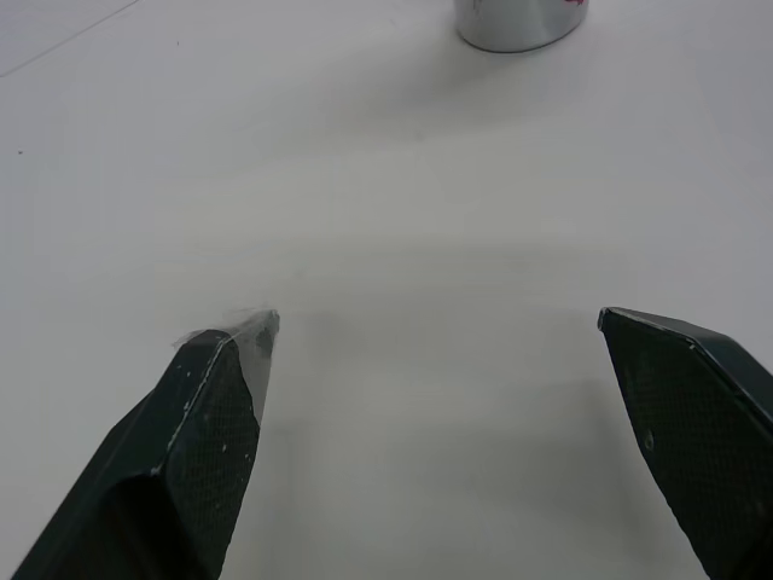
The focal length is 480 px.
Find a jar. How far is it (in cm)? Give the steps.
Position in the image: (517, 22)
Endpoints: (455, 26), (576, 26)
Size in the image = 576 - 455 = 121 px
True size ~ 4.4 cm
Depth = focal length * true size / size in the image = 480 * 4.4 / 121 = 17.5 cm
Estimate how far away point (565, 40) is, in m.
0.173
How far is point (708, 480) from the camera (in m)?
0.067
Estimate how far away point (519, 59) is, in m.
0.174
